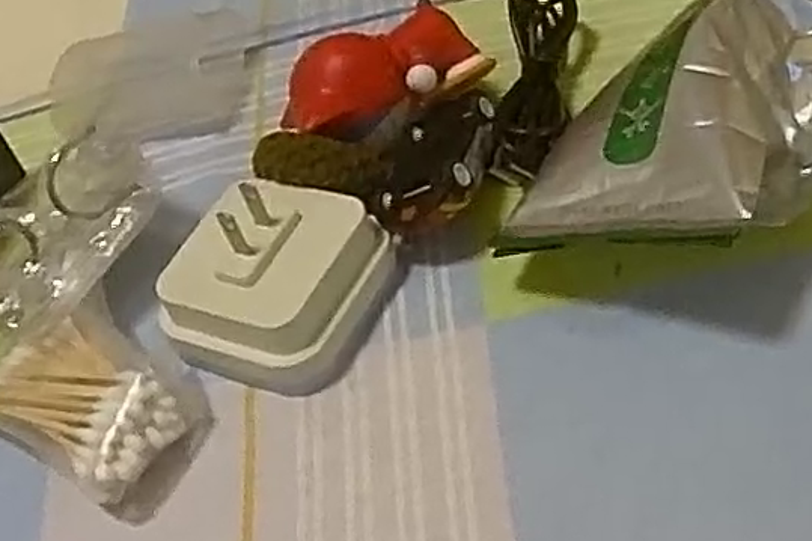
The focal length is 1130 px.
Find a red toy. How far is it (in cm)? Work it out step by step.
Position in the image: (351, 83)
Opposite edges: (284, 116), (460, 30)
Size in pixels = sqrt((460 - 284)^2 + (116 - 30)^2) = 196 px
Physical size: about 6.8 cm
Depth = focal length * physical size / size in pixels = 1130 * 6.8 / 196 = 39.2 cm
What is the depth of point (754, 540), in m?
0.29
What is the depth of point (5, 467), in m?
0.35
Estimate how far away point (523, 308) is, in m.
0.35
